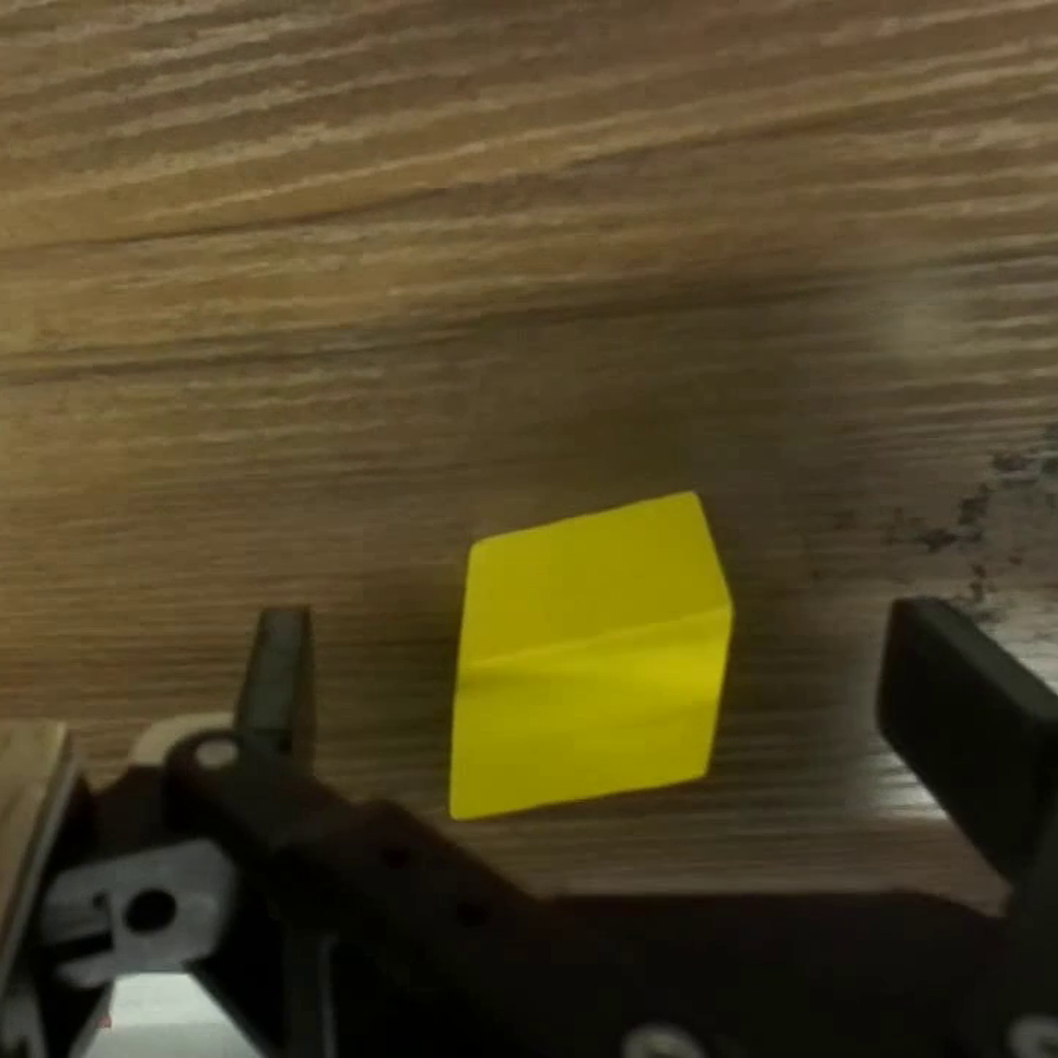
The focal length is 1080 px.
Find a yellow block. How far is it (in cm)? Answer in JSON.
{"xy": [595, 600], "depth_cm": 19.0}
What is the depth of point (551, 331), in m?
0.193
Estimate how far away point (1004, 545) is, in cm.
20.3
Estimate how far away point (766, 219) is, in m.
0.179
